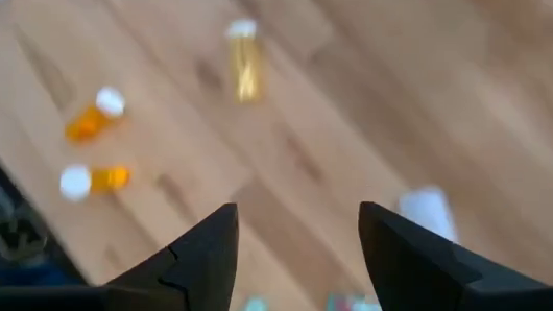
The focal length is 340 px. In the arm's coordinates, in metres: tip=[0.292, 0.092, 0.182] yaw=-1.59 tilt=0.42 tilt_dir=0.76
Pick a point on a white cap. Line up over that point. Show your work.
White cap: at (75, 176)
Where the gripper would land: (350, 165)
Offset right in the picture: about -0.224 m
Offset up in the picture: about -0.010 m
Picture right, in the arm's axes = (cos(yaw), sin(yaw)) = (cos(-1.59), sin(-1.59)) = (-0.019, -1.000)
Picture up, in the arm's axes = (-sin(yaw), cos(yaw)) = (1.000, -0.019)
Move = offset right * picture right + offset up * picture up = -0.224 * (-0.019, -1.000) + (-0.010) * (1.000, -0.019) = (-0.006, 0.224) m
Target = tip + move = (0.292, 0.092) + (-0.006, 0.224) = (0.286, 0.316) m
Distance to move = sqrt((-0.006)^2 + 0.224^2) = 0.224 m
Lined up to begin with (within 0.02 m)? 0.224 >= 0.02, so no
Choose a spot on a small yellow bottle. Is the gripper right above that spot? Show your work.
Small yellow bottle: at (245, 48)
Where the gripper would land: (350, 165)
Offset right in the picture: about -0.091 m
Offset up in the picture: about 0.102 m
Picture right, in the arm's axes = (cos(yaw), sin(yaw)) = (cos(-1.59), sin(-1.59)) = (-0.019, -1.000)
Picture up, in the arm's axes = (-sin(yaw), cos(yaw)) = (1.000, -0.019)
Move = offset right * picture right + offset up * picture up = -0.091 * (-0.019, -1.000) + 0.102 * (1.000, -0.019) = (0.104, 0.089) m
Target = tip + move = (0.292, 0.092) + (0.104, 0.089) = (0.396, 0.181) m
Distance to move = sqrt(0.104^2 + 0.089^2) = 0.137 m
Lined up (within 0.02 m)? 0.137 >= 0.02, so no
